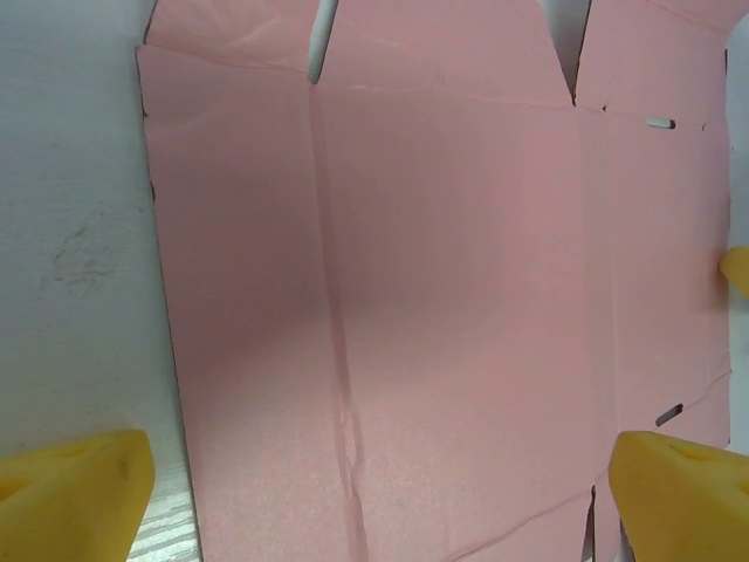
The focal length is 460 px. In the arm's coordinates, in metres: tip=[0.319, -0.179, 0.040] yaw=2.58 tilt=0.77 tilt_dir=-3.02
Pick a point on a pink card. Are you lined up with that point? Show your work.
Pink card: pixel (440, 266)
Spot straight below the gripper: (314, 418)
Error right in the picture: about 0.043 m
Error up in the picture: about 0.039 m
Picture right, in the arm's axes = (cos(yaw), sin(yaw)) = (cos(2.58), sin(2.58)) = (-0.846, 0.533)
Picture up, in the arm's axes = (-sin(yaw), cos(yaw)) = (-0.533, -0.846)
Move = error right * picture right + error up * picture up = 0.043 * (-0.846, 0.533) + 0.039 * (-0.533, -0.846) = (-0.057, -0.010) m
Target = tip + move = (0.319, -0.179) + (-0.057, -0.010) = (0.262, -0.189) m
Distance to move = sqrt((-0.057)^2 + (-0.010)^2) = 0.058 m
Lined up (within 0.02 m)? 0.058 >= 0.02, so no
